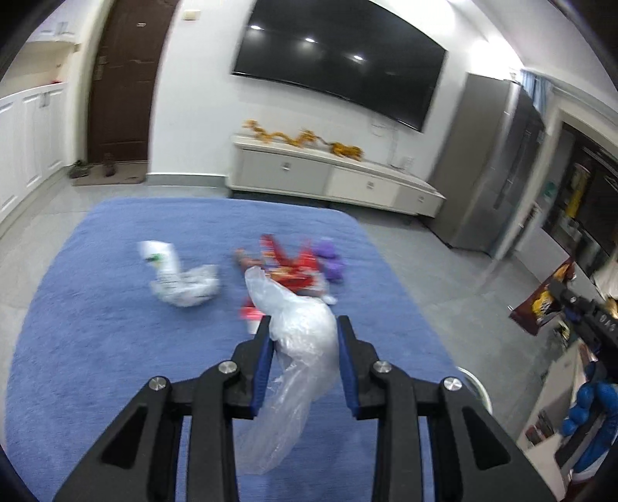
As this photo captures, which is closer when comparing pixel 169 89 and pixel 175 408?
pixel 175 408

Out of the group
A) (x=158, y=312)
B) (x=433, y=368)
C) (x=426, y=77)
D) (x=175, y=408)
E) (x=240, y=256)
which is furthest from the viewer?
(x=426, y=77)

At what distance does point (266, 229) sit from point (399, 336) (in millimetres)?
288

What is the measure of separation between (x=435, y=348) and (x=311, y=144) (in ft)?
5.07

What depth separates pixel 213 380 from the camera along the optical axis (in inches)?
2.66

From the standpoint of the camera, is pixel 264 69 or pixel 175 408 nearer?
pixel 175 408

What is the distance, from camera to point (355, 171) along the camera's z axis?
5.015 feet

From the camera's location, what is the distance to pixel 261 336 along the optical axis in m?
0.10

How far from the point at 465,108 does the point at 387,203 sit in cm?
130.8

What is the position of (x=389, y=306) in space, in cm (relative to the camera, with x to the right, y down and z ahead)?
(13.1, 7.1, 34.8)

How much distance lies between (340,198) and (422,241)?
817mm

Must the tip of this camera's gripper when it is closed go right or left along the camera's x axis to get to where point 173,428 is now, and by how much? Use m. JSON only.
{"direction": "left", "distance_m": 0.043}

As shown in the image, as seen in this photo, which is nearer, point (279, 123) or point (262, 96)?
point (262, 96)

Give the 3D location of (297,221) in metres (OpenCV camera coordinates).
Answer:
(-0.015, -0.080, 0.477)

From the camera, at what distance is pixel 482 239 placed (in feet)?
6.66

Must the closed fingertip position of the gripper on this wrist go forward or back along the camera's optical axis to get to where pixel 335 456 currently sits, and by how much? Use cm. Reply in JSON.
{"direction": "forward", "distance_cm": 3.3}

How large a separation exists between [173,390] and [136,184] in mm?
1881

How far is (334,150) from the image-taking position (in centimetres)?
154.2

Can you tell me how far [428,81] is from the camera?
132.7 cm

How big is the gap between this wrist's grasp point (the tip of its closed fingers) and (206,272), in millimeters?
174

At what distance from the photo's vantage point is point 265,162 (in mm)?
1317

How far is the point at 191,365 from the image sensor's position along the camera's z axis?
0.664 ft

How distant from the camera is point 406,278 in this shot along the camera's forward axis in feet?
4.27

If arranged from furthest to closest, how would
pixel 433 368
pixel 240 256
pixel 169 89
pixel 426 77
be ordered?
pixel 426 77
pixel 169 89
pixel 240 256
pixel 433 368

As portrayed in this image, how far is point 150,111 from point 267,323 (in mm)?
2305

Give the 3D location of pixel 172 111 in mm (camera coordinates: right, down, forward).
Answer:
(-864, -977, 1135)

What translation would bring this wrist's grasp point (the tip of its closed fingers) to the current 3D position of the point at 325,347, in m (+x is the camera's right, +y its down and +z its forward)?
(0.010, 0.006, -0.024)
